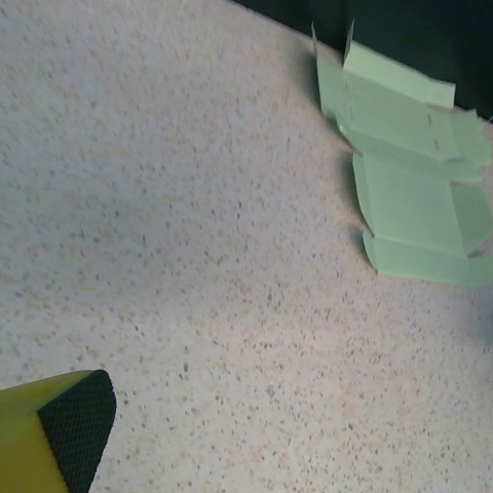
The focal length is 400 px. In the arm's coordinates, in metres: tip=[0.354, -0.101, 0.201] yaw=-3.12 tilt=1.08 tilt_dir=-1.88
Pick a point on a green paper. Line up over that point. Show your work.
Green paper: pixel (391, 257)
Spot straight below the gripper: (142, 437)
Gap right in the image: about 0.211 m
Gap up in the image: about 0.177 m
Image right, in the arm's axes = (cos(yaw), sin(yaw)) = (cos(-3.12), sin(-3.12)) = (-1.000, -0.022)
Image up, in the arm's axes = (-sin(yaw), cos(yaw)) = (0.022, -1.000)
Move = gap right * image right + gap up * image up = 0.211 * (-1.000, -0.022) + 0.177 * (0.022, -1.000) = (-0.207, -0.182) m
Goal = tip + move = (0.354, -0.101) + (-0.207, -0.182) = (0.147, -0.283) m
Distance to move = sqrt((-0.207)^2 + (-0.182)^2) = 0.276 m
Lined up before moving (within 0.02 m)? 0.276 >= 0.02, so no
